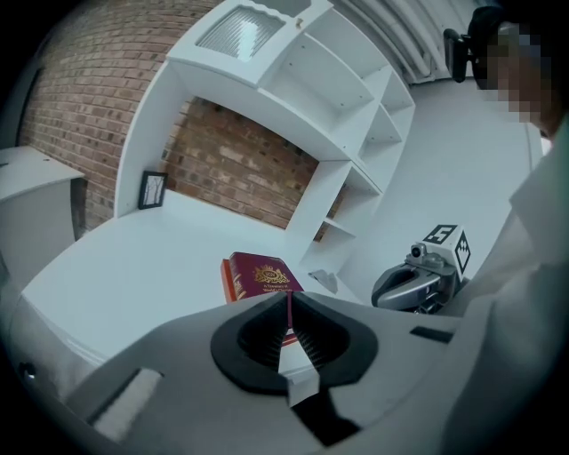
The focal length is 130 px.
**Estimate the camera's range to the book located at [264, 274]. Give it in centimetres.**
About 31.6 cm.

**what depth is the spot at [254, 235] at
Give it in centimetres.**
About 68.6 cm.

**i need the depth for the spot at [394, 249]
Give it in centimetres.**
About 75.2 cm.

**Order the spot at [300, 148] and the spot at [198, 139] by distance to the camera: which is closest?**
The spot at [198, 139].

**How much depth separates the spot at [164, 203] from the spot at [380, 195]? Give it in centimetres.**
About 11.4 cm.

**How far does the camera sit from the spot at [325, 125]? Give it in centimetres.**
About 58.8 cm.

